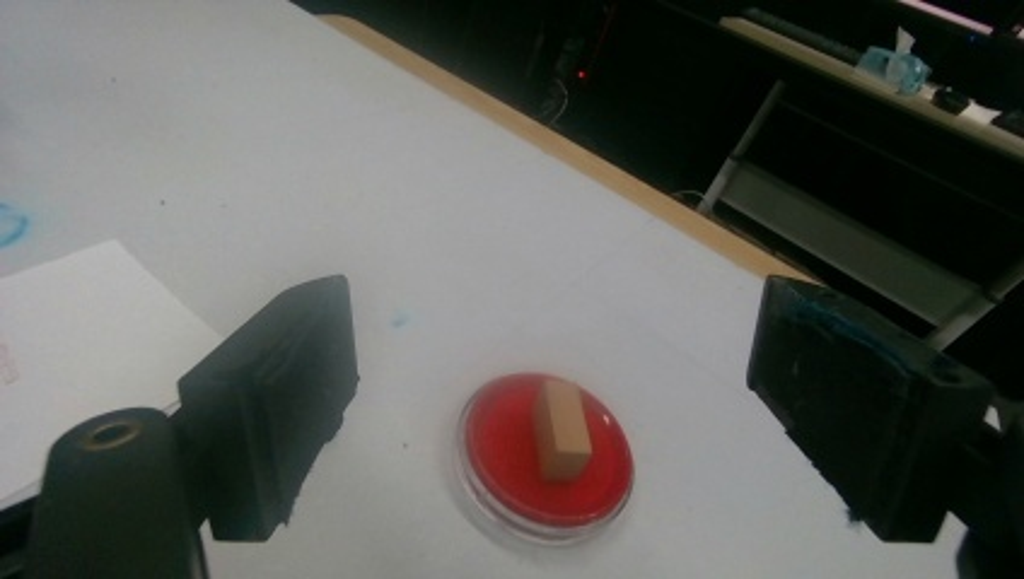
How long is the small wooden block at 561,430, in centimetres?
Roughly 4 centimetres.
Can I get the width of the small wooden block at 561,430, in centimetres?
Roughly 2 centimetres.
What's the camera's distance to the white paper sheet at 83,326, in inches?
Roughly 9 inches.
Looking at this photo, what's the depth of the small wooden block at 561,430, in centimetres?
Roughly 21 centimetres.
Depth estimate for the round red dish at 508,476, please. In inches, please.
Roughly 8 inches.
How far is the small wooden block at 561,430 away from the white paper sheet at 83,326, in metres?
Roughly 0.21 metres.
